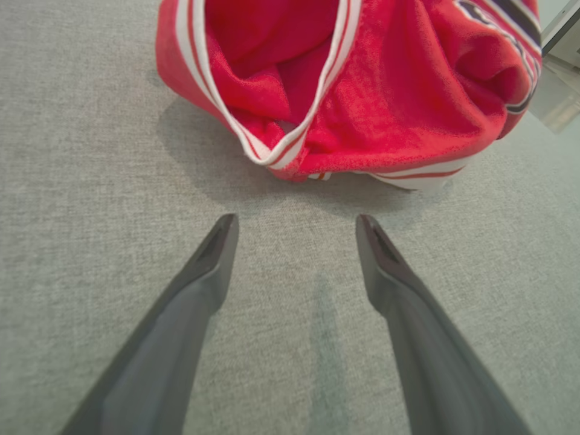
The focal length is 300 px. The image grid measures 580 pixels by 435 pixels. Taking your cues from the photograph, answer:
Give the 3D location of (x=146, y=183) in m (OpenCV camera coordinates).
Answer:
(-0.061, -0.014, 0.124)

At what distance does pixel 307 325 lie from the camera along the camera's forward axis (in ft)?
0.387

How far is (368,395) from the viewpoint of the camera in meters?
0.114

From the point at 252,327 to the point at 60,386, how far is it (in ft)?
0.194

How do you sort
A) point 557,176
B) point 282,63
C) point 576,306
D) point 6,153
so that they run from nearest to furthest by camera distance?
point 6,153
point 282,63
point 576,306
point 557,176

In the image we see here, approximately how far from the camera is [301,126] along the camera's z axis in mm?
109

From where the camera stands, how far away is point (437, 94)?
0.120 meters

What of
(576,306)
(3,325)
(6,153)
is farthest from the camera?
(576,306)

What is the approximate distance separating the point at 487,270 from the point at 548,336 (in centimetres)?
5.1

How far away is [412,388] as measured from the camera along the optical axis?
0.064 metres

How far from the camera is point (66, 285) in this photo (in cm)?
9.5

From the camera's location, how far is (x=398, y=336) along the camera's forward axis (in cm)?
7.2

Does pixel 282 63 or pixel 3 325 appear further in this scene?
pixel 282 63

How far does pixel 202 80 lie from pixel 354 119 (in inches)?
2.68

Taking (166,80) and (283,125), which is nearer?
(166,80)

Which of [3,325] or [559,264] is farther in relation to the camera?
[559,264]

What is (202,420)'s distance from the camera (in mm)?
91

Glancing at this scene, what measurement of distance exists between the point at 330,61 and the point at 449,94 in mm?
51

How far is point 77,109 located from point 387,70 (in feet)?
0.467

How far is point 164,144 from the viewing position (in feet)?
0.453

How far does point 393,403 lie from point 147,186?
5.21 inches

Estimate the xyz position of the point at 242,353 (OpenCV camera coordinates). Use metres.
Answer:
(-0.017, 0.048, 0.104)

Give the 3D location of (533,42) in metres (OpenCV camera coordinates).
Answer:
(0.115, -0.082, 0.132)
